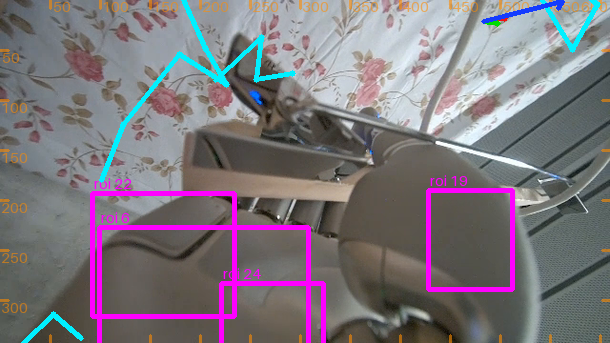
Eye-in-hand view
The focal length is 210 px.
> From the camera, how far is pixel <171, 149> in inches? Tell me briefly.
The camera is 19.4 inches from pixel <171, 149>.
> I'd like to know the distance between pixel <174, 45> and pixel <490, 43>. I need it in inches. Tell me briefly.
About 24.1 inches apart.
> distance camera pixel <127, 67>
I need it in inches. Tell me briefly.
15.3 inches from the camera.
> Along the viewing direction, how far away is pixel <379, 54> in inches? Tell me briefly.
Approximately 16.7 inches.
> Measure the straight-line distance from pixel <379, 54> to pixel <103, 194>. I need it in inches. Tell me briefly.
Around 28.5 inches.
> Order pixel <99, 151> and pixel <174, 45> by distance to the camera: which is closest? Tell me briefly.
Pretty sure it's pixel <174, 45>.
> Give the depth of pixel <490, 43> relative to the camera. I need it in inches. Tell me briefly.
Depth: 16.9 inches.
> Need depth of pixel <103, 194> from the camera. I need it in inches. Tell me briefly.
Roughly 21.2 inches from the viewpoint.
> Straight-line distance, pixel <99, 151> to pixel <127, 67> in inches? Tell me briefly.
They're about 7.9 inches apart.
